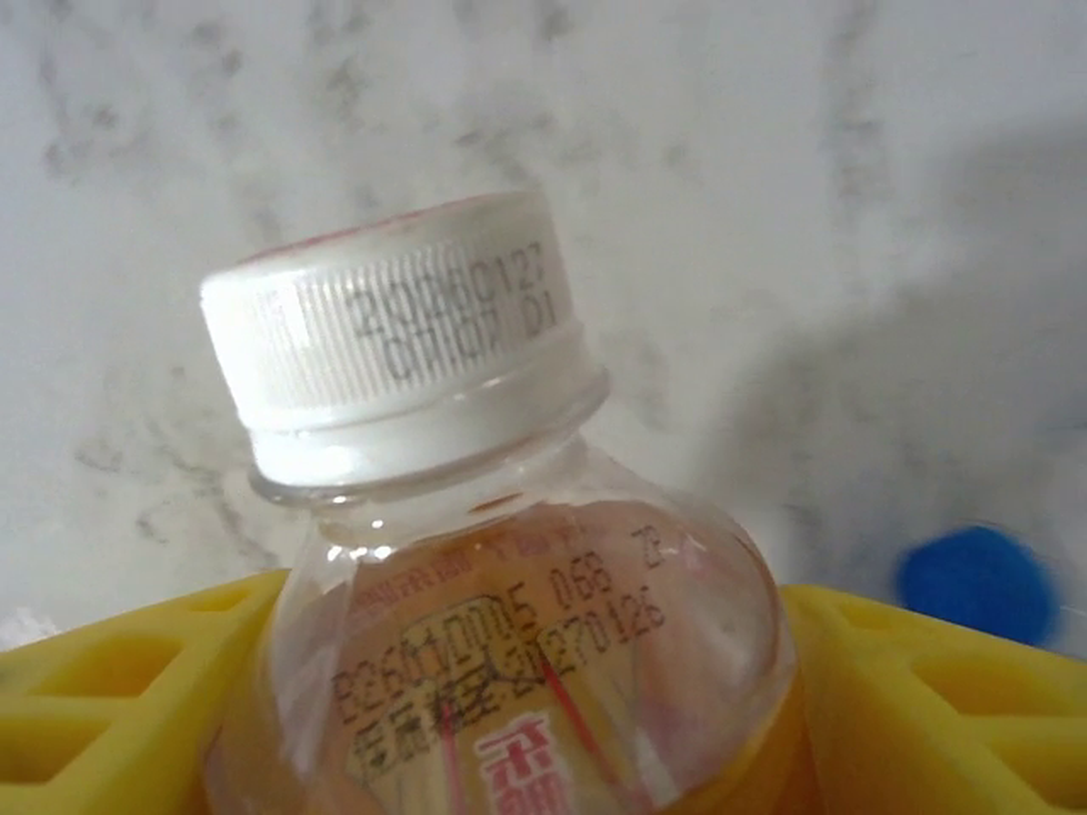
Q1. Estimate the actual length of the white cap seen at [413, 343]. (Unit: millimetres) Digits only.
A1. 38

Q2. depth from camera for the orange-brown bottle seen at [512, 629]
(Unit: millimetres) Digits only.
A2. 66

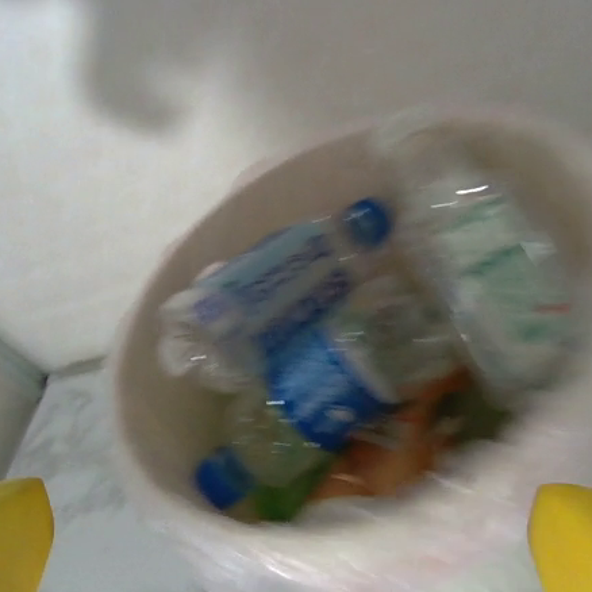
Q3. depth from camera for the blue label seen at [316, 388]
(Unit: millimetres) Digits only.
A3. 264

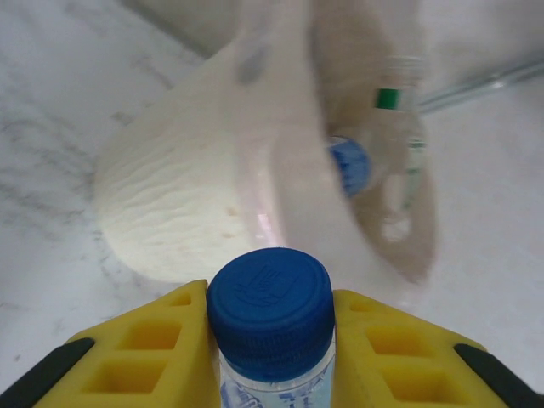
Q4. depth from camera for the blue cap seen at [270, 306]
(Unit: millimetres) Digits only.
A4. 76

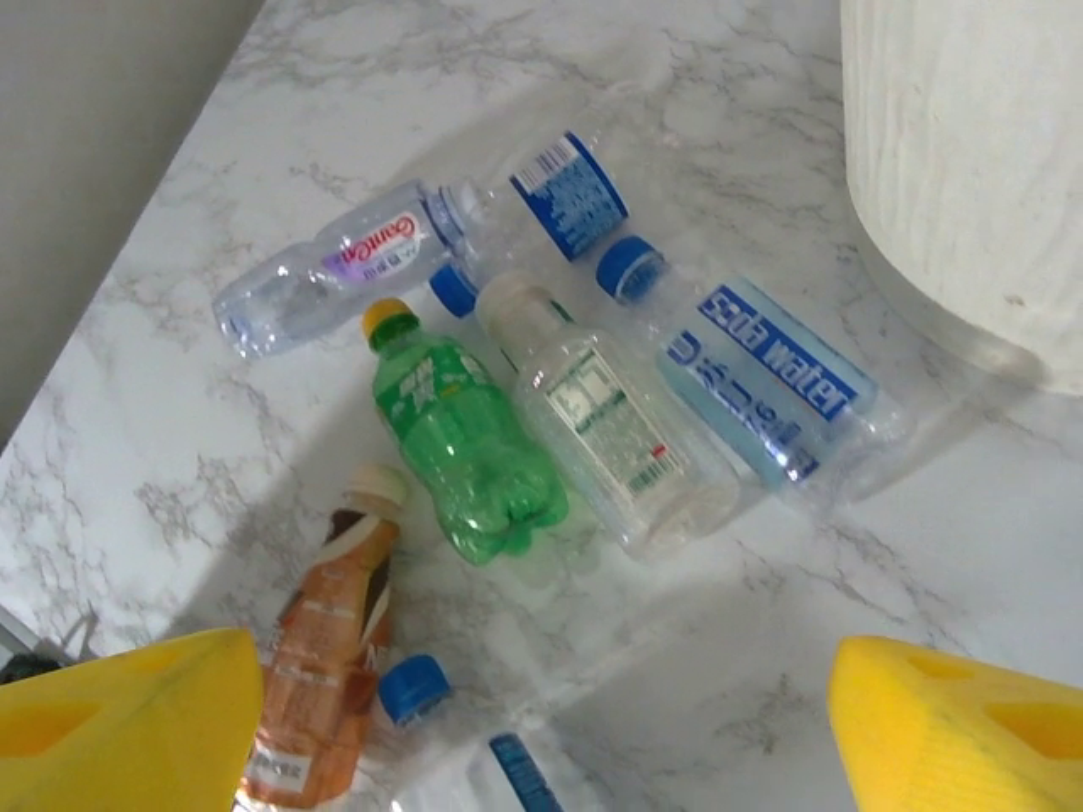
Q5. depth from camera for the green soda bottle seen at [494, 486]
(Unit: millimetres) Digits only.
A5. 305

